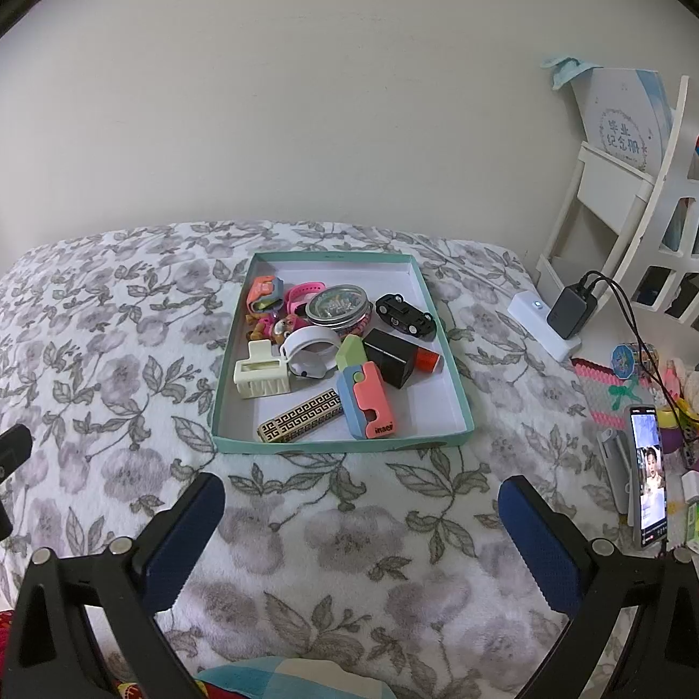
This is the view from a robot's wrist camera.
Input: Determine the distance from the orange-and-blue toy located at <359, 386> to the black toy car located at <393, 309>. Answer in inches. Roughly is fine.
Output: 5 inches
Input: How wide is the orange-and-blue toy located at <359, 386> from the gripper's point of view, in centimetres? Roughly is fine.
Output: I'd put it at 4 centimetres.
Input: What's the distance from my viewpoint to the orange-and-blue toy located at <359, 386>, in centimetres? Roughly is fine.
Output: 30 centimetres.
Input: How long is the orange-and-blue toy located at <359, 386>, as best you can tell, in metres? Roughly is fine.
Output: Looks like 0.07 metres.
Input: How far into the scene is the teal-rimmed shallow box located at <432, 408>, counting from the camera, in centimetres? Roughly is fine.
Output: I'd say 33 centimetres.
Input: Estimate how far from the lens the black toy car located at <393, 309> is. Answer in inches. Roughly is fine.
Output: Maybe 15 inches.
